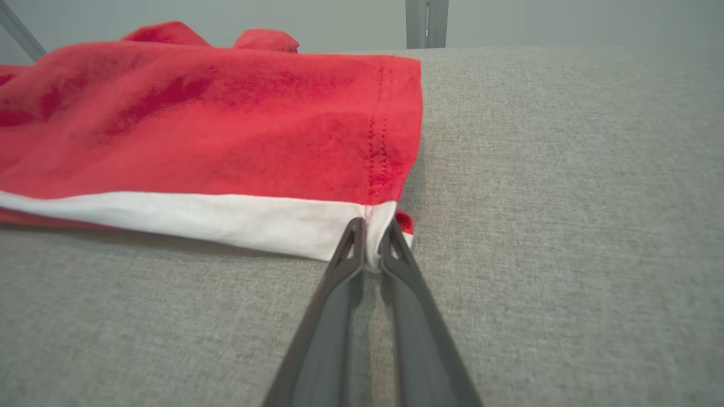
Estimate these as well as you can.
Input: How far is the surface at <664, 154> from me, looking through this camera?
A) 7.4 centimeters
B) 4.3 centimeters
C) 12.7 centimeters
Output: C
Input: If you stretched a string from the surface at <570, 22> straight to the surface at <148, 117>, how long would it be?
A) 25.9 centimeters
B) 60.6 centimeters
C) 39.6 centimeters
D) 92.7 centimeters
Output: B
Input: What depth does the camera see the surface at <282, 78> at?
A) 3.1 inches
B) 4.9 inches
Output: B
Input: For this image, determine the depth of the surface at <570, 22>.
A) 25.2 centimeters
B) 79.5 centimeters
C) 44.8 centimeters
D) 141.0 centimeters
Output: C
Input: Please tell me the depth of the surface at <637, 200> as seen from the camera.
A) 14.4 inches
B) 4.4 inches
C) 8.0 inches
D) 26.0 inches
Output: B
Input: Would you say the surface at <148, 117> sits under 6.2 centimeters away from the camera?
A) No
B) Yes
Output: A
